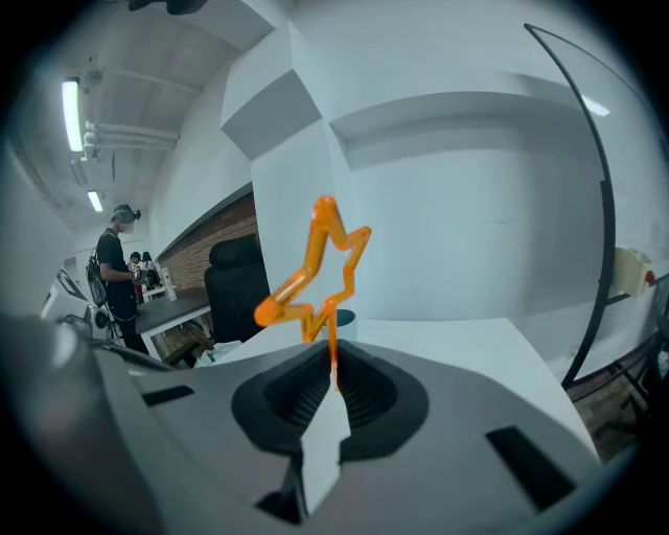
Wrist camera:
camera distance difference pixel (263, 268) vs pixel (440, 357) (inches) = 21.6
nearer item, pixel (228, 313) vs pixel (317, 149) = pixel (317, 149)
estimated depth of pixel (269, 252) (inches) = 25.6
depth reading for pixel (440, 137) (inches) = 16.7
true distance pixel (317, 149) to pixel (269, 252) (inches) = 17.5
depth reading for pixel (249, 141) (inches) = 20.3
